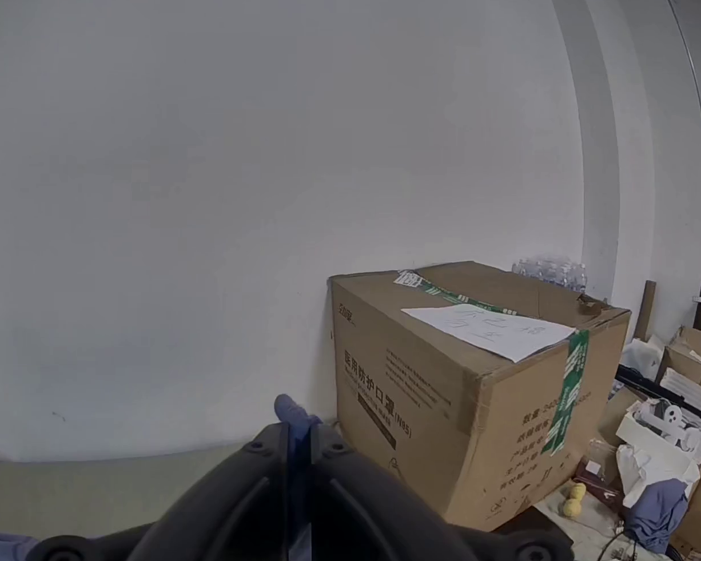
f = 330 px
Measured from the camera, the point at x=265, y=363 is 91.1 cm away.
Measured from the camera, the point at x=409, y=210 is 97.2 cm away.
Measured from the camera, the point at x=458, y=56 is 93.7 cm away.
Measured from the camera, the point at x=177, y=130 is 68.0 cm away.
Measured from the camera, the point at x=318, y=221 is 87.6 cm away.
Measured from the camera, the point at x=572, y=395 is 52.9 cm away.
